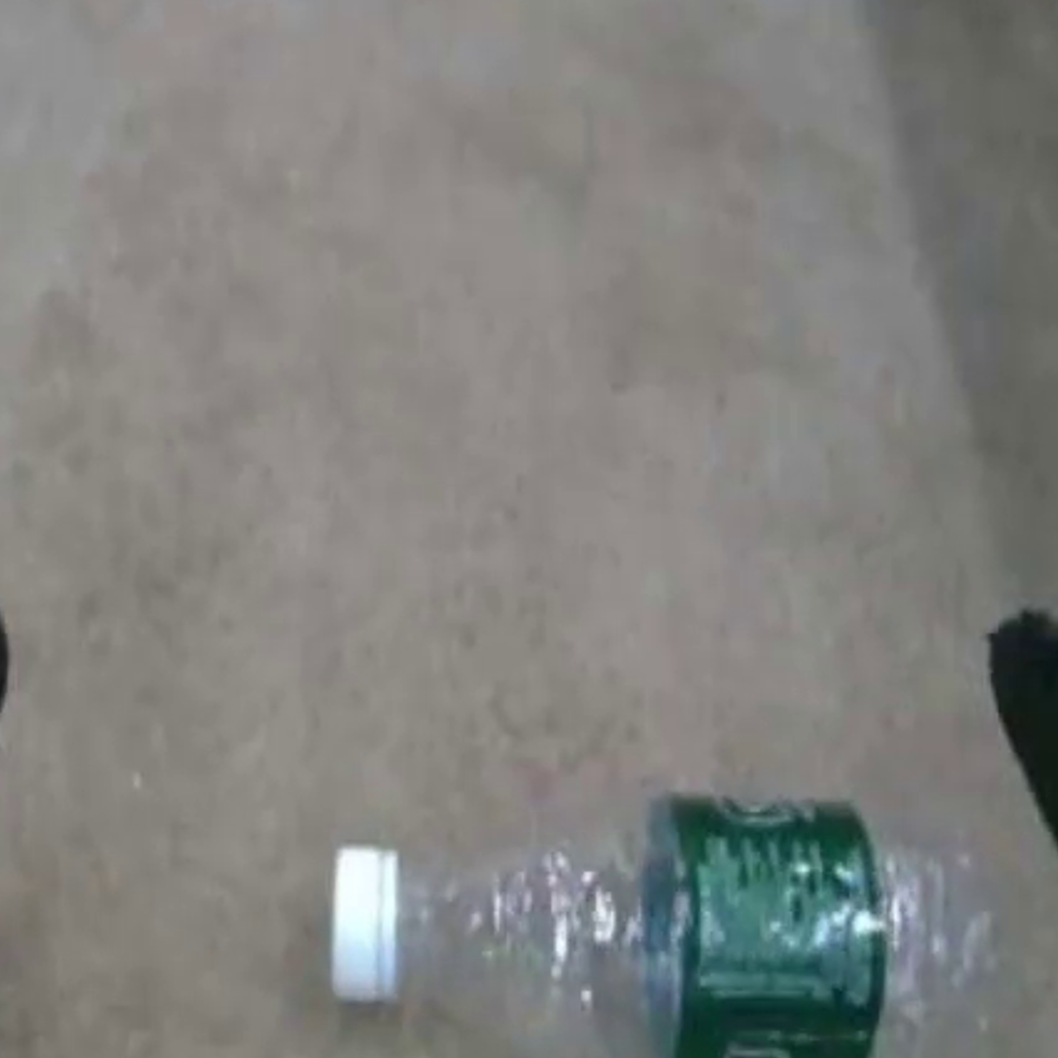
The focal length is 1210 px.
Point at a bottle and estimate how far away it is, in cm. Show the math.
Position in the image: (728, 942)
Opposite edges: (334, 927), (986, 954)
Span in pixels = √((986 − 334)² + (954 − 927)²) = 653 px
Physical span ≈ 16.8 cm
Distance from the camera = focal length × physical span ÷ span in pixels = 1210 × 16.8 ÷ 653 = 31.1 cm
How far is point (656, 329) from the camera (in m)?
0.52
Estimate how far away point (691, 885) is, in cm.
31.0
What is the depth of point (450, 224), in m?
0.54
